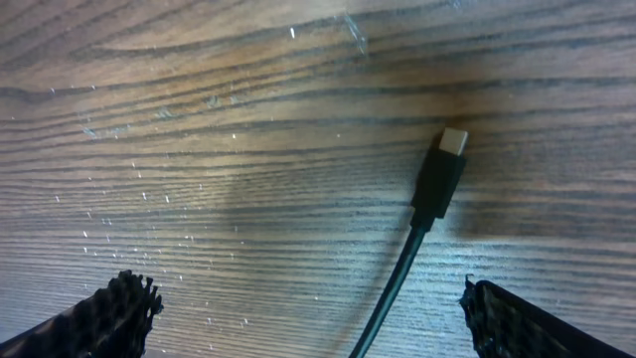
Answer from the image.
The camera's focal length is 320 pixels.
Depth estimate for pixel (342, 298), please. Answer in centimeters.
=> 13.7 centimeters
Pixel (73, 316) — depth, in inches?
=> 2.6 inches
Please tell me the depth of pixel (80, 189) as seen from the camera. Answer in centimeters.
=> 16.1 centimeters
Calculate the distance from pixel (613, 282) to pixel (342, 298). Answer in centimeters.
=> 9.3 centimeters
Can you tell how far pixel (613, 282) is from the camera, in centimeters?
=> 10.4 centimeters
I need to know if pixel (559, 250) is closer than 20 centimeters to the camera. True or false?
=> True
